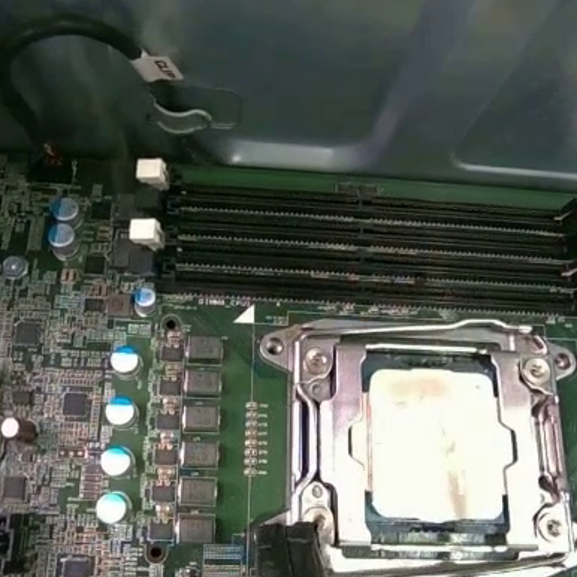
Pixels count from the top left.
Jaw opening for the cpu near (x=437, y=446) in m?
Roughly 0.045 m.
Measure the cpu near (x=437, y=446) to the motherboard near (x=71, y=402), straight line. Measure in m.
Roughly 0.109 m.
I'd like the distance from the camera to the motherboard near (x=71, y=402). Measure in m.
Roughly 0.176 m.
